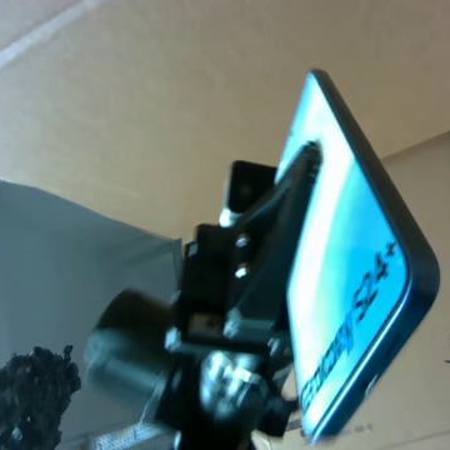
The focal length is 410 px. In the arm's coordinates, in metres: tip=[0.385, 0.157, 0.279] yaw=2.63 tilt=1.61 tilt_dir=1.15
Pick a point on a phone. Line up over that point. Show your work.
Phone: pixel (353, 250)
Where the gripper would land: (388, 334)
Offset right in the image ≈ -0.001 m
Offset up in the image ≈ -0.034 m (measured parallel to the ground, though from here the point appears above the landing spot)
Image right, in the arm's axes = (cos(yaw), sin(yaw)) = (cos(2.63), sin(2.63)) = (-0.872, 0.490)
Image up, in the arm's axes = (-sin(yaw), cos(yaw)) = (-0.490, -0.872)
Move = offset right × image right + offset up × image up = -0.001 × (-0.872, 0.490) + (-0.034) × (-0.490, -0.872) = (0.018, 0.029) m
Goal = tip + move = (0.385, 0.157) + (0.018, 0.029) = (0.403, 0.186) m
Length of the move = √(0.018² + 0.029²) = 0.034 m
Lined up already (within 0.02 m)? 0.034 ≥ 0.02, so no
